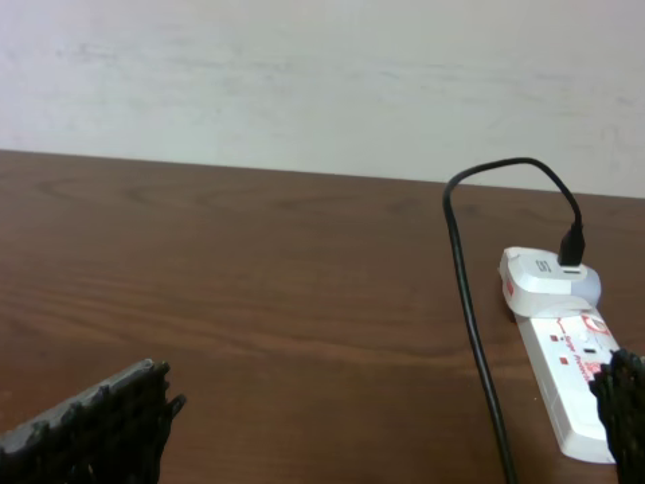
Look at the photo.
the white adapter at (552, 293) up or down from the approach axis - down
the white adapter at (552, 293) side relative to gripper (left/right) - right
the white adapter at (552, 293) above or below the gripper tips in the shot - above
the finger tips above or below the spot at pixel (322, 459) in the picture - above
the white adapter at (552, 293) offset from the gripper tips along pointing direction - 0.21m
